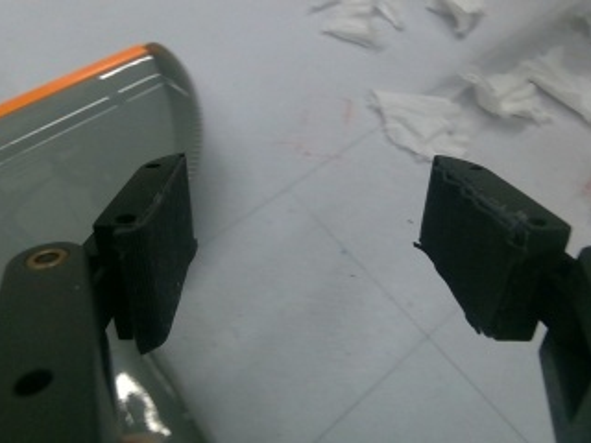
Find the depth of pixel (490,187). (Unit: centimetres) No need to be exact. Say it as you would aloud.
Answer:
Nine centimetres
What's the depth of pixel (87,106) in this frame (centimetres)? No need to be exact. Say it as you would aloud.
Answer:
Twenty-two centimetres
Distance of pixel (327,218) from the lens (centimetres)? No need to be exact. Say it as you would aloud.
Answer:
Nineteen centimetres
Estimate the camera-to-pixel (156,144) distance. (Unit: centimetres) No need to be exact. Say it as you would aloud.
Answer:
Twenty-one centimetres
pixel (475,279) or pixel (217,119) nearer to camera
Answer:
Pixel (475,279)
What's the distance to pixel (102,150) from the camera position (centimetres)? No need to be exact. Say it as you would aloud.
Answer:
Twenty-one centimetres
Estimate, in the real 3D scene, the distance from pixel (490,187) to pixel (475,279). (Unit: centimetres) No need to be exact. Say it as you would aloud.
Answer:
Two centimetres
